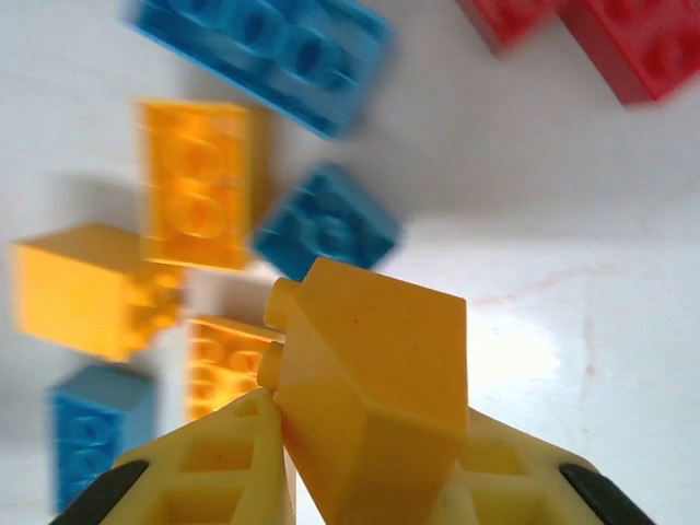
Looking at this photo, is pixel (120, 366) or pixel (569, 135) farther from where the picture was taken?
Pixel (120, 366).
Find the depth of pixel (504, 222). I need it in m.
0.132 metres.
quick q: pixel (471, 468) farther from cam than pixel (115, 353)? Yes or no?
No.
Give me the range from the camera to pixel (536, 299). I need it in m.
0.137 metres.
